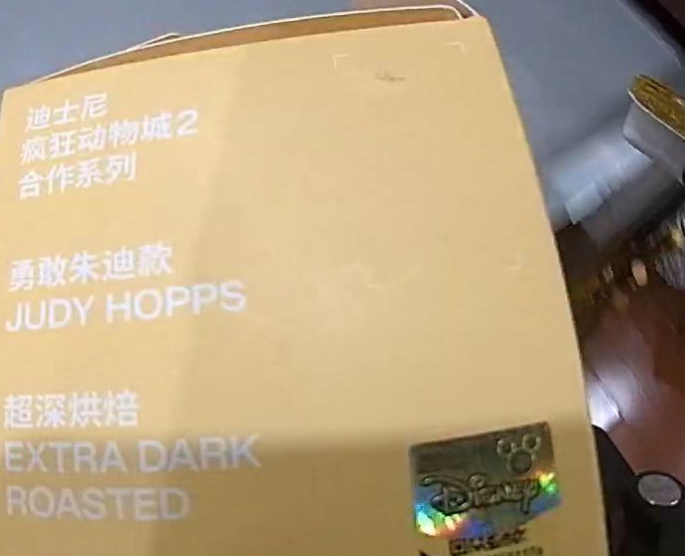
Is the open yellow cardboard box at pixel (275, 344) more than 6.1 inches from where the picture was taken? nope
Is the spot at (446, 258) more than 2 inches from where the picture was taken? yep
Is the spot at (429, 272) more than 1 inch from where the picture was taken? yep
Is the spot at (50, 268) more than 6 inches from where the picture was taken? nope
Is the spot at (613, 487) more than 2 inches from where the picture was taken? yep
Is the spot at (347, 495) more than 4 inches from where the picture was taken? nope
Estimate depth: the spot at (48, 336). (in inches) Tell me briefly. Depth: 2.7 inches.
